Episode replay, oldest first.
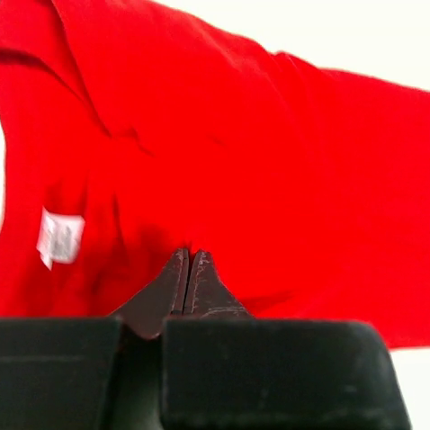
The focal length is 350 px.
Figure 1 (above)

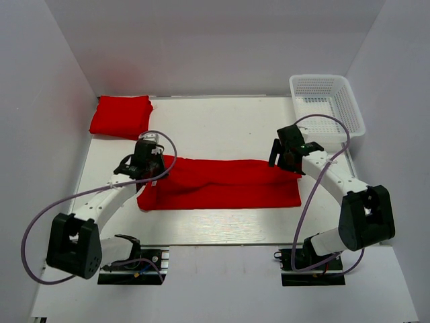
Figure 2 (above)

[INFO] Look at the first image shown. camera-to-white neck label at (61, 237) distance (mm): 195
